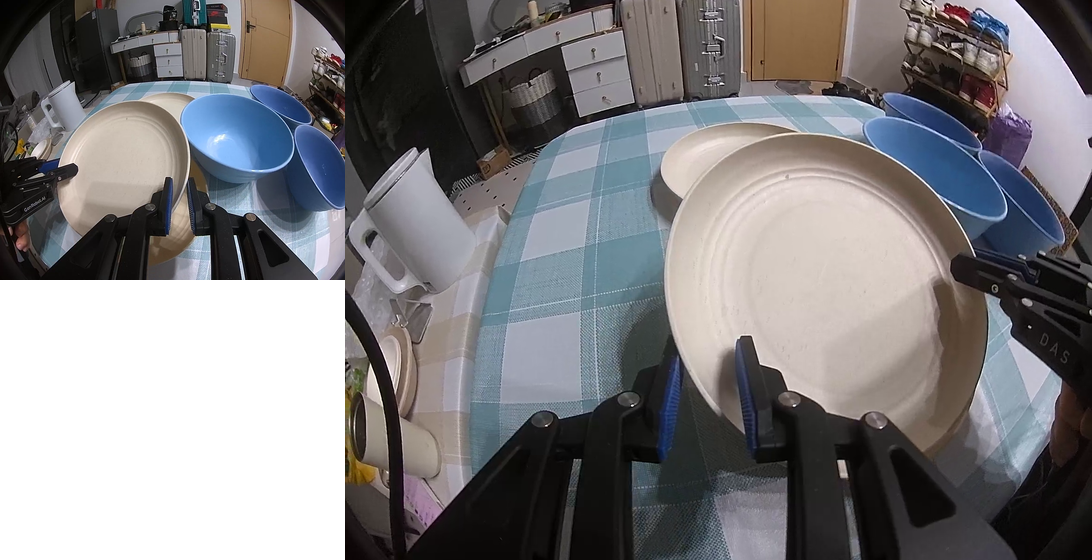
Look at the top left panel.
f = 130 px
From the camera's viewpoint, is the surface at x=95, y=211 closer in than the large cream plate @ x=127, y=151? (Y/N) Answer: Y
From the camera's viewpoint, is the surface at x=206, y=63 closer in than the surface at x=167, y=99? (Y/N) Answer: N
From the camera's viewpoint, is the surface at x=96, y=138 closer in than the surface at x=201, y=61? (Y/N) Answer: Y
Compute the depth of the surface at x=150, y=113 in camera coordinates. Answer: 0.187 meters
How far would I have to move to get from the large cream plate @ x=127, y=151 to the surface at x=96, y=138 in a straight line? Answer: 0.066 meters
Where along the depth axis is the surface at x=135, y=127, counting from the camera? Answer: 0.184 meters
need distance the surface at x=167, y=99 to the surface at x=150, y=113 Answer: 0.194 meters
